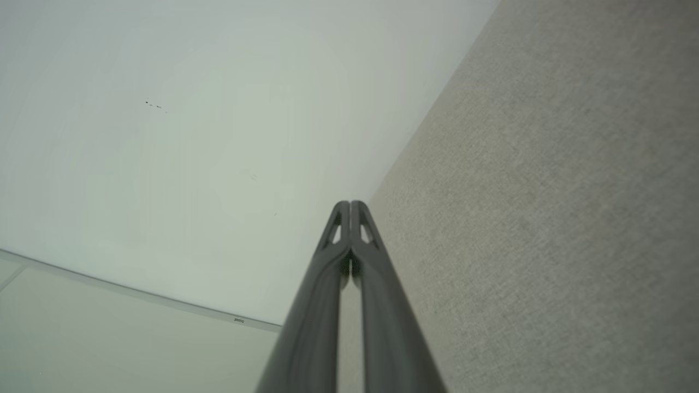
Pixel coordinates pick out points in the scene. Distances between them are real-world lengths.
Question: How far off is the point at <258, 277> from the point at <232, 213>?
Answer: Approx. 11.8 in

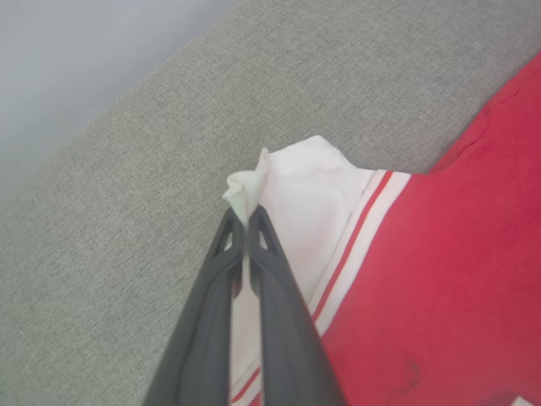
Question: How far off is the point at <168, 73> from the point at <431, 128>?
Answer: Approx. 8.3 in

